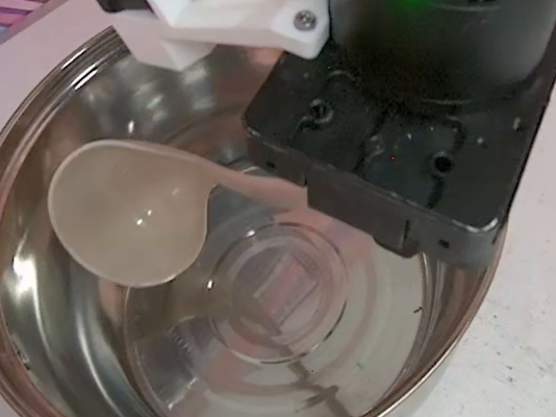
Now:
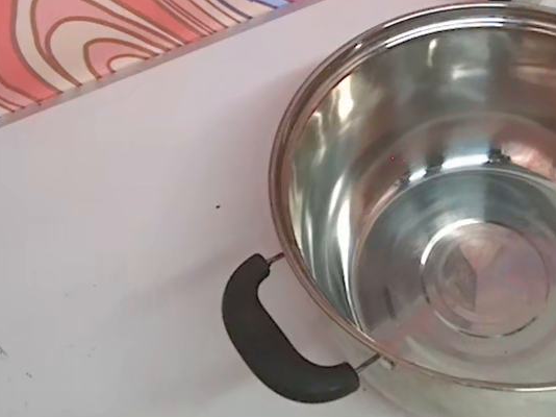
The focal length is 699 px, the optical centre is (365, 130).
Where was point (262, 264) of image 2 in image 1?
out of view
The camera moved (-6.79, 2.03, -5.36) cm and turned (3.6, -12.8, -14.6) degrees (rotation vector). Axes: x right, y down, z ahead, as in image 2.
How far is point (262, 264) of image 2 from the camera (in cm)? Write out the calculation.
Match in image 1: out of view, so can't triangulate
Depth by eye ~ 35.9 cm
